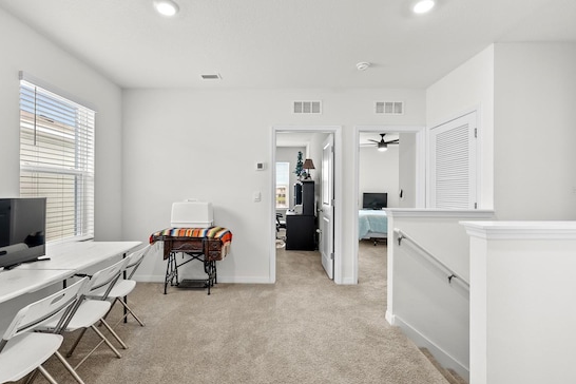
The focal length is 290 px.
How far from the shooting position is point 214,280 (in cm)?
385

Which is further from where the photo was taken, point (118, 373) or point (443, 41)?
point (443, 41)

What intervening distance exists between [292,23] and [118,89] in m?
2.72

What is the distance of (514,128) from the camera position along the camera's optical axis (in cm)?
279

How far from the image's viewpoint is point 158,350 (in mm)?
2236

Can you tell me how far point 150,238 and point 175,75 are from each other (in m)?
2.05

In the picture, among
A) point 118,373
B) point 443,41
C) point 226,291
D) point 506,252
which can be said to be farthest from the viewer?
point 226,291

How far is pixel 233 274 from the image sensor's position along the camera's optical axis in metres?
3.91

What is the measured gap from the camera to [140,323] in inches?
103

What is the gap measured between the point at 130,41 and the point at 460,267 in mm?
3828

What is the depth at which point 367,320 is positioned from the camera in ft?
9.55

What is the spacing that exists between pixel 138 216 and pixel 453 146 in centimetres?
409

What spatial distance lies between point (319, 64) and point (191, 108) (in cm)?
183

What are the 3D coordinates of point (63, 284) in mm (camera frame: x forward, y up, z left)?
(2547, -856, 2086)

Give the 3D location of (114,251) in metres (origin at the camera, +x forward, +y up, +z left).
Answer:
(2.48, -0.53, 1.56)

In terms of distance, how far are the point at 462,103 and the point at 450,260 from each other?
170 cm

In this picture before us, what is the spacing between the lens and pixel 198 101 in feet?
12.7

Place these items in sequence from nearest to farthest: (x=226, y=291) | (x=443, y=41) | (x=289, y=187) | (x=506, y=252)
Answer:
(x=506, y=252) < (x=443, y=41) < (x=226, y=291) < (x=289, y=187)

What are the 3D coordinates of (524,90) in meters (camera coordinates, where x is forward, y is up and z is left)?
(2.79, 0.95, -2.19)

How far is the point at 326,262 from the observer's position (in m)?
4.46

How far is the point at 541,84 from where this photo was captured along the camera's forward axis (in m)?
2.80

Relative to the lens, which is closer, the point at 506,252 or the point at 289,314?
the point at 506,252

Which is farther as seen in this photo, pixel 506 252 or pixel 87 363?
pixel 87 363
